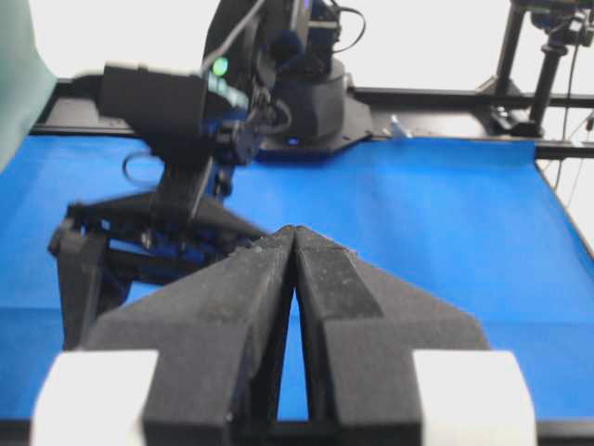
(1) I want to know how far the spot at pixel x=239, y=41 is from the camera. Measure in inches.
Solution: Close to 16 in.
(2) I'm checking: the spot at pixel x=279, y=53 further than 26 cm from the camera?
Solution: yes
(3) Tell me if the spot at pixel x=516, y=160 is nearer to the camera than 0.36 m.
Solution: no
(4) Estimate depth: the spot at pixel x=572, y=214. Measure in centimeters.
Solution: About 64 cm from the camera.
